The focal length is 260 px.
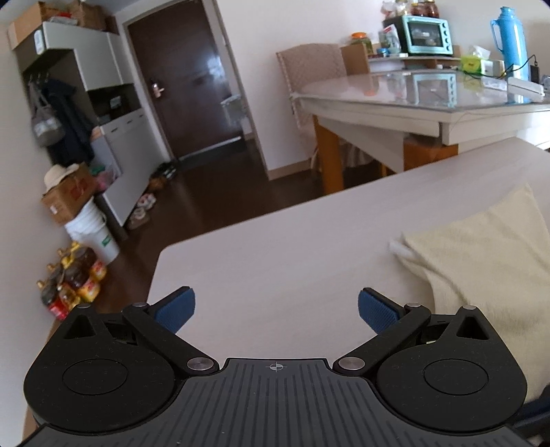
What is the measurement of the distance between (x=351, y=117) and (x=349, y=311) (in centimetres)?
41.3

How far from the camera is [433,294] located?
0.19 meters

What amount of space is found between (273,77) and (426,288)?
5.705 feet

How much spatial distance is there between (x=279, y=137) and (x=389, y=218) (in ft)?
5.44

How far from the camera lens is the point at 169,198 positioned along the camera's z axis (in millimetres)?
2272

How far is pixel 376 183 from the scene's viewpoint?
366 mm

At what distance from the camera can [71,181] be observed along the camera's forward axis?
130.7cm

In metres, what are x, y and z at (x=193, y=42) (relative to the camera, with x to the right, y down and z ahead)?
(-1.008, -2.255, 2.433)

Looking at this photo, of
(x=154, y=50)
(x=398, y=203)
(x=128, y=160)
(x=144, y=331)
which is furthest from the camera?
(x=154, y=50)

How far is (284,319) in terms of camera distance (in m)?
0.22

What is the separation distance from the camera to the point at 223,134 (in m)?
3.14

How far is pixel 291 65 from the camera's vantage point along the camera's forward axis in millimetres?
1366

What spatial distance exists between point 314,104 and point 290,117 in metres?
1.25

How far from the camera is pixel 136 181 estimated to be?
222.1 cm

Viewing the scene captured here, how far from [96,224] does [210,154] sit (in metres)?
1.86

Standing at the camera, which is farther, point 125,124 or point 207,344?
point 125,124

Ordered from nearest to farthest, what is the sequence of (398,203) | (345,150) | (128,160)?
(398,203)
(345,150)
(128,160)

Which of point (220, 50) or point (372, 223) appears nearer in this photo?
point (372, 223)

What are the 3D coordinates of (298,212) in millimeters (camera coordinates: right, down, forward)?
(31, -20, 355)

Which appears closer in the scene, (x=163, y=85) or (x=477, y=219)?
(x=477, y=219)

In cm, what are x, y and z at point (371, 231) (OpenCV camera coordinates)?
(11.1, 0.6, 28.4)

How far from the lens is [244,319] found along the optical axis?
0.756ft

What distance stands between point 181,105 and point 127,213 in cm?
171.3
